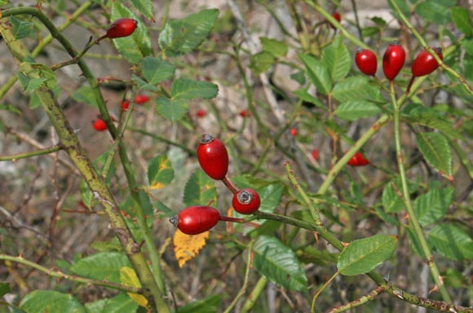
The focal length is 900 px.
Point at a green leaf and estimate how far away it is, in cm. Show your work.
Location: (366, 254)
Endpoints: (337, 267), (396, 239)
Size in pixels = √((396 − 337)² + (267 − 239)²) = 65 px
Physical size ≈ 2.6 cm
Depth = focal length × physical size / size in pixels = 900 × 2.6 / 65 = 36.0 cm
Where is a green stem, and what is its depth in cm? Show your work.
Location: (409, 203)
Endpoints: (390, 82), (444, 299)
Size in pixels = √((444 − 390)² + (299 − 82)²) = 224 px
Physical size ≈ 10.8 cm
Depth = focal length × physical size / size in pixels = 900 × 10.8 / 224 = 43.4 cm
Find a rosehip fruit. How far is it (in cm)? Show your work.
Location: (196, 219)
Endpoints: (172, 223), (219, 215)
Size in pixels = √((219 − 172)² + (223 − 215)²) = 48 px
Physical size ≈ 1.8 cm
Depth = focal length × physical size / size in pixels = 900 × 1.8 / 48 = 33.8 cm
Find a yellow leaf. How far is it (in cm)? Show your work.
Location: (132, 282)
Endpoints: (123, 266), (143, 306)
Size in pixels = √((143 − 123)² + (306 − 266)²) = 45 px
Physical size ≈ 2.3 cm
Depth = focal length × physical size / size in pixels = 900 × 2.3 / 45 = 46.0 cm
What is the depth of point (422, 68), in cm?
43.7
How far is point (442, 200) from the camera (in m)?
0.503
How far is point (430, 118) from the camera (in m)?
0.470
